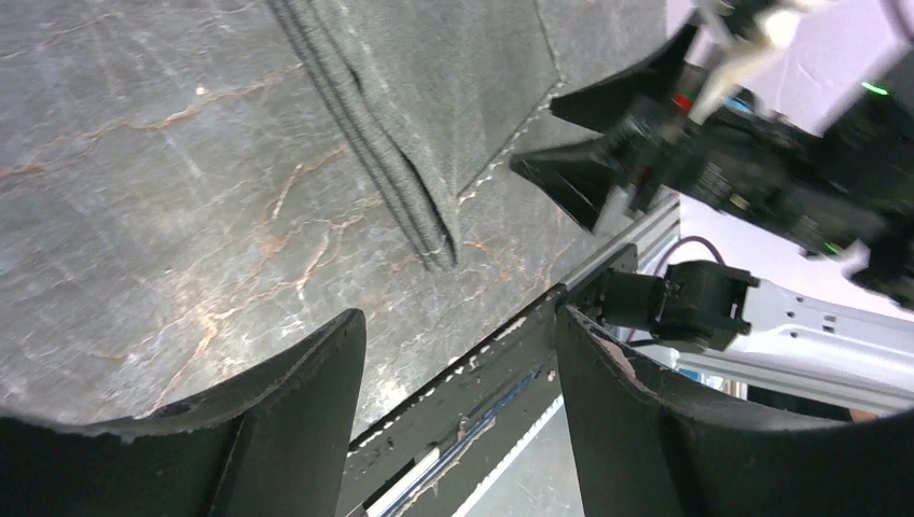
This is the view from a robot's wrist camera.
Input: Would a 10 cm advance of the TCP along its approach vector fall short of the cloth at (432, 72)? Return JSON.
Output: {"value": true}
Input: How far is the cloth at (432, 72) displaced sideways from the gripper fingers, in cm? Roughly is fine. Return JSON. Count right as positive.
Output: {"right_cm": -2}
